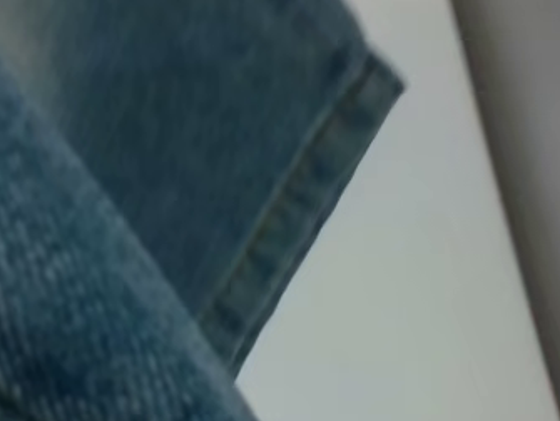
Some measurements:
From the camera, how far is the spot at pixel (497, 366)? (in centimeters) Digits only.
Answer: 39.2
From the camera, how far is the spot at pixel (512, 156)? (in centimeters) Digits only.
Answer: 39.6
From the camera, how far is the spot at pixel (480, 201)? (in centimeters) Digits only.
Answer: 37.6
